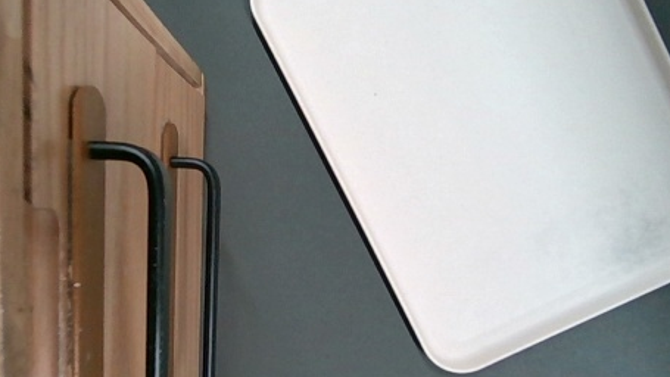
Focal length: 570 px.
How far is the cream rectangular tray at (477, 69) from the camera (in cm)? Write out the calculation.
True size ≈ 27.0 cm
Edges: (337, 179), (655, 29)
Size in the image = √((655 - 337)² + (179 - 29)²) = 352 px
Distance = focal length × true size / size in the image = 570 × 27.0 / 352 = 43.7 cm
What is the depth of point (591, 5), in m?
0.442
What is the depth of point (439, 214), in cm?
47.4
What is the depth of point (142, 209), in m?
0.291
